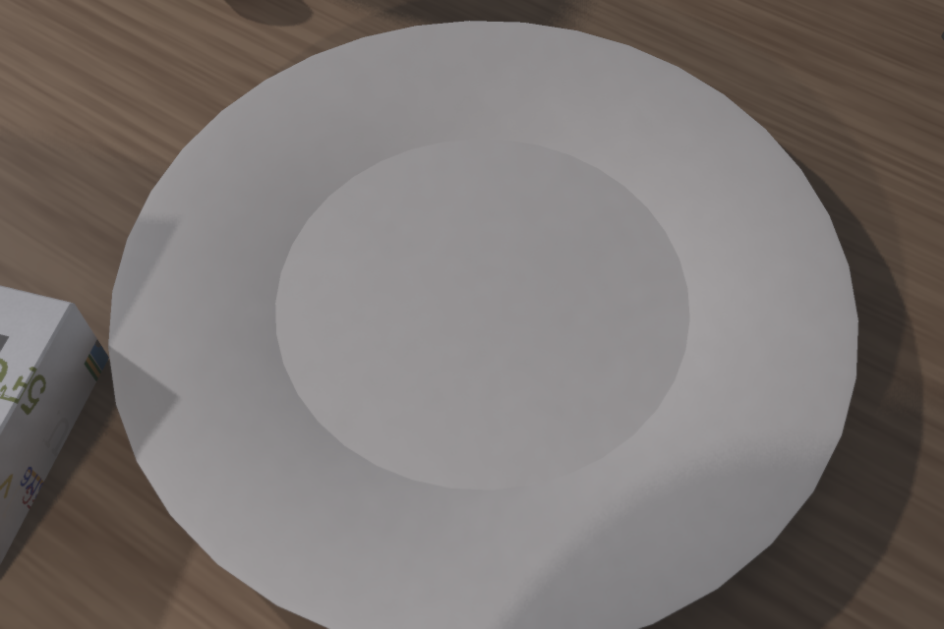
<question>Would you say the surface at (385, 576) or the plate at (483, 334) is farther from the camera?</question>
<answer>the plate at (483, 334)</answer>
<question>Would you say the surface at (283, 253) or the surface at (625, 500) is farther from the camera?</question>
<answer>the surface at (283, 253)</answer>
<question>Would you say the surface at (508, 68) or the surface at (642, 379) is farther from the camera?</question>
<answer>the surface at (508, 68)</answer>
